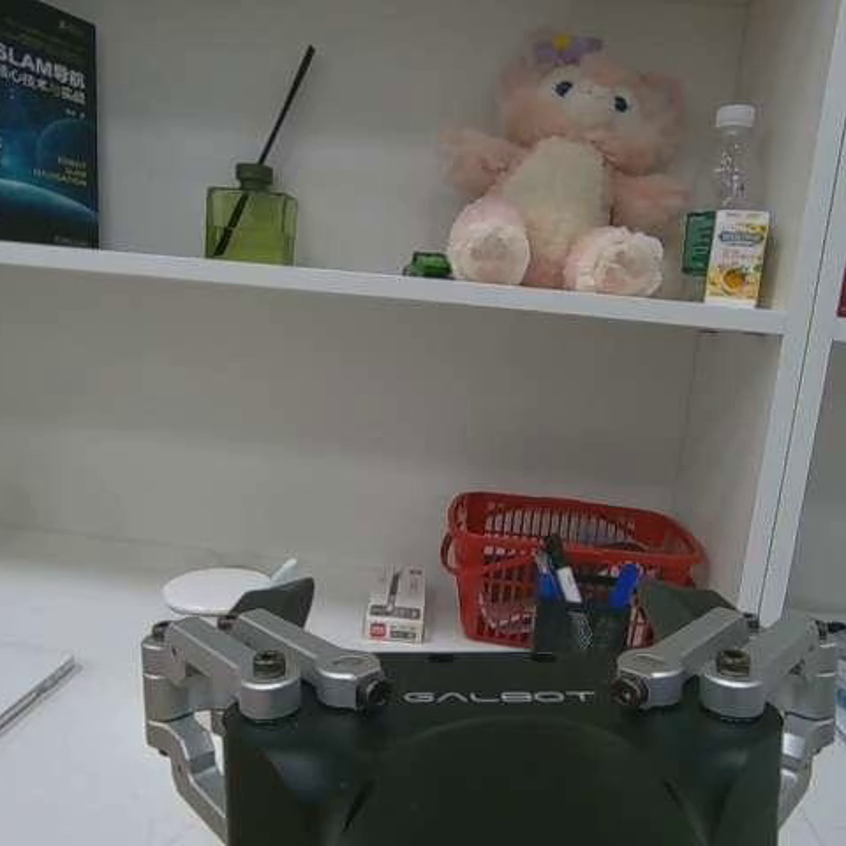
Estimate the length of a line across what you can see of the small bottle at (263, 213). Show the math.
Actual size ≈ 9.4 cm
Edge pixels: (206, 210), (294, 215)
Apparent size = √((294 − 206)² + (215 − 210)²) = 88 px
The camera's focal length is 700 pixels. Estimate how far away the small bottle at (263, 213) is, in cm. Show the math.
Distance = focal length × actual size / apparent size = 700 × 9.4 / 88 = 74.8 cm
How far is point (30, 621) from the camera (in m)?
0.628
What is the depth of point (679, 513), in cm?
75.6
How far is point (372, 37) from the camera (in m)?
0.735
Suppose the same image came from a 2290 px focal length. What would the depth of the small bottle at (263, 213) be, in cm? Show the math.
Distance = focal length × actual size / apparent size = 2290 × 9.4 / 88 = 244.6 cm
